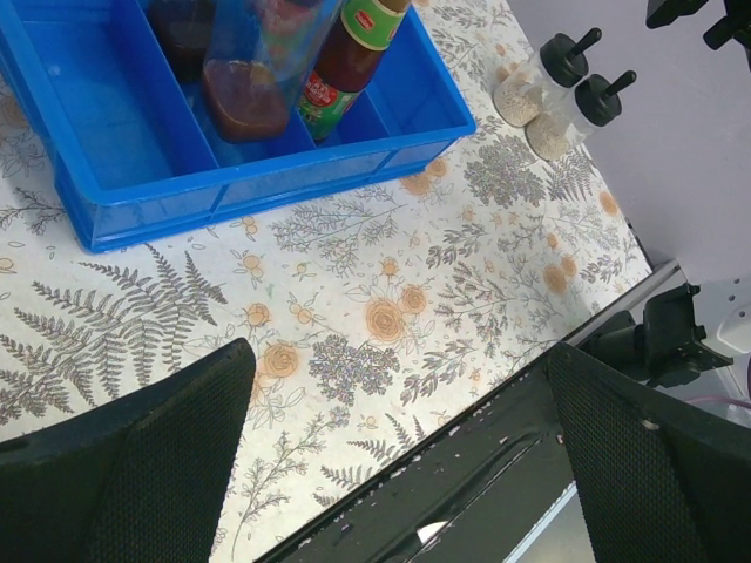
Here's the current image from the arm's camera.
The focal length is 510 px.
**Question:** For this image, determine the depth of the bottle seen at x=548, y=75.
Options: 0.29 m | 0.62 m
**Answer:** 0.62 m

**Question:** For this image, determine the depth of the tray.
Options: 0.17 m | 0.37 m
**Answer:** 0.37 m

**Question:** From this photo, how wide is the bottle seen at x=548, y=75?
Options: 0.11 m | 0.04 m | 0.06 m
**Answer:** 0.06 m

